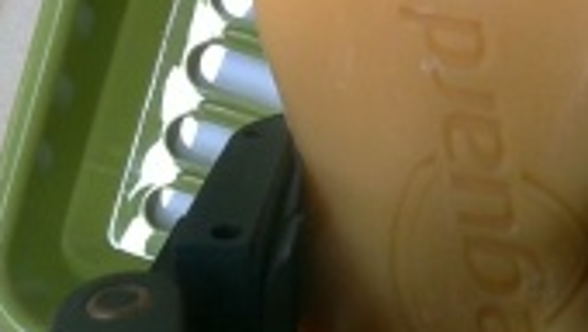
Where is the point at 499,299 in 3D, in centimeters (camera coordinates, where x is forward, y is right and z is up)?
(8.2, 2.3, -1.5)

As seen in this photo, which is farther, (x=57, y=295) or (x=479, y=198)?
(x=57, y=295)

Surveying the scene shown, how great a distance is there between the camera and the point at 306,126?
0.286ft

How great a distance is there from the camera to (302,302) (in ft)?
0.297

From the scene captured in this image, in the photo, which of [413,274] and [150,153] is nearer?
[413,274]

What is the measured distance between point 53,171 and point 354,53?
4.01 inches

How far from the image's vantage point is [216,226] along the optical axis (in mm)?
77

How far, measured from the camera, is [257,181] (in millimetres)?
85

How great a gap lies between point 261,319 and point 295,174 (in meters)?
0.023

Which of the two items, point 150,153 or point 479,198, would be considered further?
point 150,153

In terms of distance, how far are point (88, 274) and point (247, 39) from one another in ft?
0.213

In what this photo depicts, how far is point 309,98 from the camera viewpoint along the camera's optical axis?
8.5cm

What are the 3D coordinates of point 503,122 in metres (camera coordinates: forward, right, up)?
(0.078, 0.022, 0.005)

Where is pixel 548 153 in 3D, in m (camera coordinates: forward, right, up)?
(0.079, 0.028, 0.001)

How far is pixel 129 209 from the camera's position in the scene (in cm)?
18.0

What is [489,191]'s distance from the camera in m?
0.080

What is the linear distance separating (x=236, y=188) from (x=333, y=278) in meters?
0.016

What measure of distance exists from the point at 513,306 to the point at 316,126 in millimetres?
30

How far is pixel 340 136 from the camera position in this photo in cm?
8.3

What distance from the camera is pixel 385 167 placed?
8.1 centimetres

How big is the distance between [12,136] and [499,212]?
10.7cm
